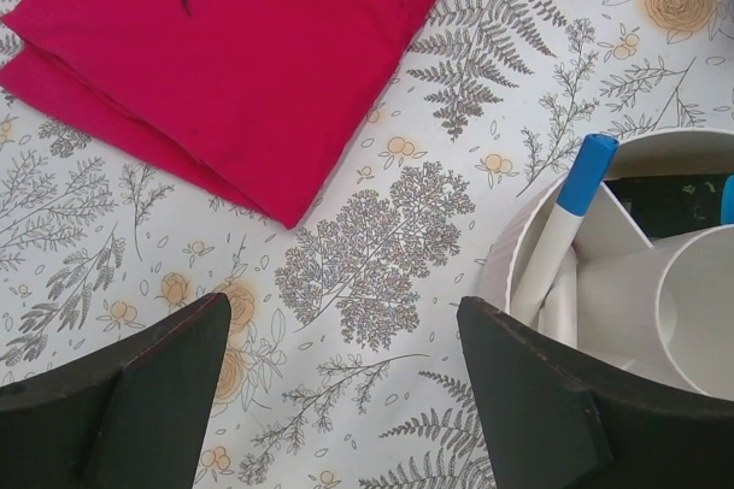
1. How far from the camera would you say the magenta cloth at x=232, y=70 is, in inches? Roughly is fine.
11
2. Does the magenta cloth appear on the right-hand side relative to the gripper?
No.
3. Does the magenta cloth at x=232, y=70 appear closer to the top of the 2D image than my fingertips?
Yes.
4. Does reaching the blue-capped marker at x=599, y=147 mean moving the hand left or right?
right
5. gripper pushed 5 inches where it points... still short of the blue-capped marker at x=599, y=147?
No.
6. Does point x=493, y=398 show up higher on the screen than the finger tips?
No.
